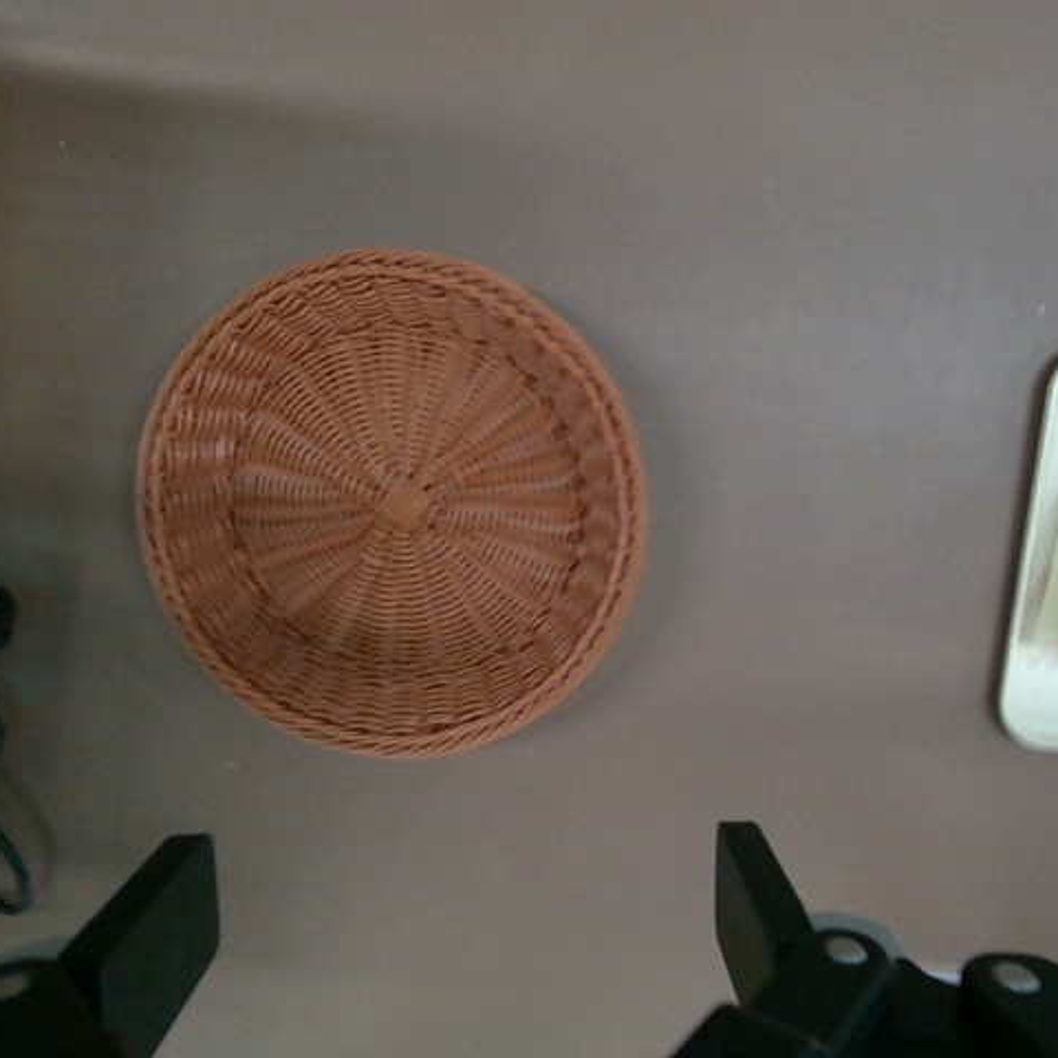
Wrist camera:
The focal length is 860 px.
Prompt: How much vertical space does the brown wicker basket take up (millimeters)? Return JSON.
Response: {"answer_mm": 59}

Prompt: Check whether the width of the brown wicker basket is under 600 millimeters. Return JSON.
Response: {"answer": true}

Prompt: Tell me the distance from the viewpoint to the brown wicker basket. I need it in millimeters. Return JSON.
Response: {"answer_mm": 533}

